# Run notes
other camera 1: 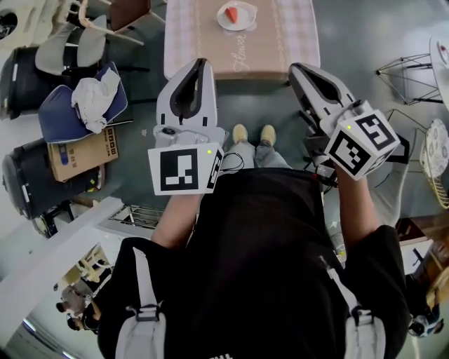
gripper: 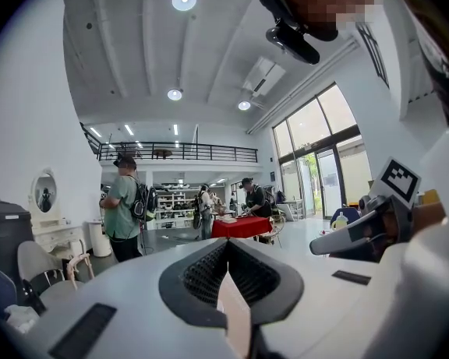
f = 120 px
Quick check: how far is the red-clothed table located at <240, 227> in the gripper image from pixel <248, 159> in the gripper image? approximately 477 centimetres
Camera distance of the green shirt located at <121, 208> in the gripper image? approximately 98 centimetres
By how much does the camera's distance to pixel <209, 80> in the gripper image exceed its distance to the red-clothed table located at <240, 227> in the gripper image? approximately 257 centimetres
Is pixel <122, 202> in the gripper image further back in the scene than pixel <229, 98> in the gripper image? no
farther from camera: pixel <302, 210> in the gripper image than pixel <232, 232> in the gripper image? yes
